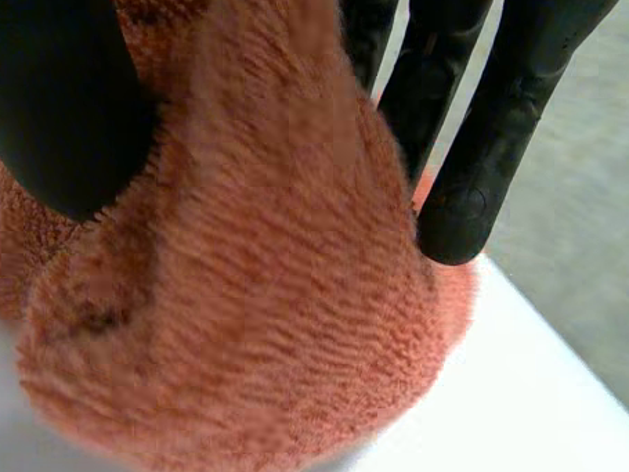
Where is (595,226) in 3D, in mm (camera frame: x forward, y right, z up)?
(583, 292, 10)

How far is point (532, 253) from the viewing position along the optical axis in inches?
24.25

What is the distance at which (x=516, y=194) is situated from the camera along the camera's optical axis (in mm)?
638

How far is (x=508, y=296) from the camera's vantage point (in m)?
0.55

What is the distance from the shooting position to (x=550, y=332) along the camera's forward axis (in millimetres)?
561

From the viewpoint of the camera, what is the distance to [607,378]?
55.2 centimetres

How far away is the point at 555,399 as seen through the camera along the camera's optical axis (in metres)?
0.38

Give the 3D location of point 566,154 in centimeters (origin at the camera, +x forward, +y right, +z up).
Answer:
(61.3, 27.5, 8.9)

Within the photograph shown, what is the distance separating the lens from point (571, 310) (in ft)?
1.91

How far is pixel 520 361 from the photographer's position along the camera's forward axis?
0.38 meters

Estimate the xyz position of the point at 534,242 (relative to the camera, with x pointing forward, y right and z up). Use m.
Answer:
(0.617, 0.243, -0.008)

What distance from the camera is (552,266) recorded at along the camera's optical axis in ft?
1.98
